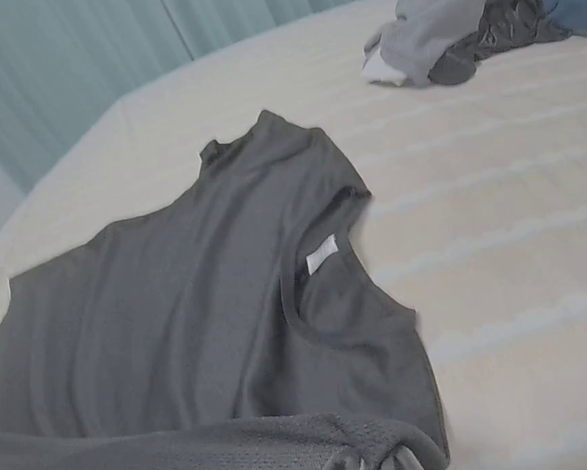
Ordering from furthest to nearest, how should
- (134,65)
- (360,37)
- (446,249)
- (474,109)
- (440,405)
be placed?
1. (134,65)
2. (360,37)
3. (474,109)
4. (446,249)
5. (440,405)

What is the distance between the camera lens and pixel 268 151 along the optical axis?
462mm

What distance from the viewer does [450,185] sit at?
0.982 feet

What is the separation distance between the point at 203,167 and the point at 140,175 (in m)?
0.209

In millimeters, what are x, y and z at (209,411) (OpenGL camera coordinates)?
(-63, -122, -231)

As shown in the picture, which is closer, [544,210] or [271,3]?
[544,210]

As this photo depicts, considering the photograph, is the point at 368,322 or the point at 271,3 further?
the point at 271,3

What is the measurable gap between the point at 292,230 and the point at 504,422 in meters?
0.229

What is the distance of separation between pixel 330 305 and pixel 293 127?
0.301m

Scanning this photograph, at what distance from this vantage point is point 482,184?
0.934ft

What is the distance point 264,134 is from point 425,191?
0.892 ft

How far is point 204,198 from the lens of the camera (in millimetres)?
448

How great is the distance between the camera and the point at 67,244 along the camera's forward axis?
578mm

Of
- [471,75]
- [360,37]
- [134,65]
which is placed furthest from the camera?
[134,65]

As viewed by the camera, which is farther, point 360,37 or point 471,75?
point 360,37

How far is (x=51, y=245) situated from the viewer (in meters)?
0.622

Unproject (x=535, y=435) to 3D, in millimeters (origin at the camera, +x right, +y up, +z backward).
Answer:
(127, -108, -142)

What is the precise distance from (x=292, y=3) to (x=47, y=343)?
160.3 centimetres

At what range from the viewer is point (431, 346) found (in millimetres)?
205

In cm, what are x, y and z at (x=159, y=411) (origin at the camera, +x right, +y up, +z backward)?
(-10.8, -13.2, -25.0)

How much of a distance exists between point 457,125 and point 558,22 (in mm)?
341

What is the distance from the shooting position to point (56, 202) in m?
0.817

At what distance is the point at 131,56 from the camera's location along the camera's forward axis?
5.467 feet
